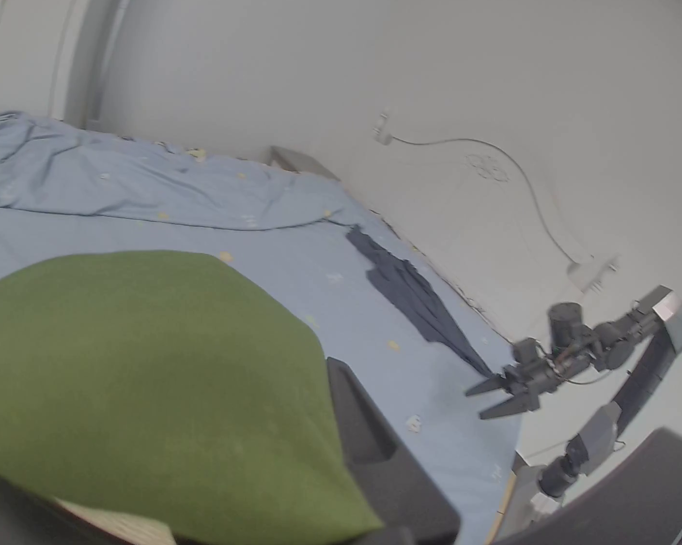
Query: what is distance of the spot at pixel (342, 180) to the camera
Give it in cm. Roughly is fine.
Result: The depth is 161 centimetres.
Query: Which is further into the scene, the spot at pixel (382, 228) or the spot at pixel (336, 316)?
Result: The spot at pixel (382, 228), I'd say.
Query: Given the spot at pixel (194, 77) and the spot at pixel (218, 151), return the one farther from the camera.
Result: The spot at pixel (218, 151) is farther.
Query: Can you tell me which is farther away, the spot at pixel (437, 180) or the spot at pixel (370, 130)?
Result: That's the spot at pixel (370, 130).
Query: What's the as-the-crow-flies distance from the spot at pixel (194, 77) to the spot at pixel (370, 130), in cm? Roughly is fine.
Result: Around 111 centimetres, point to point.
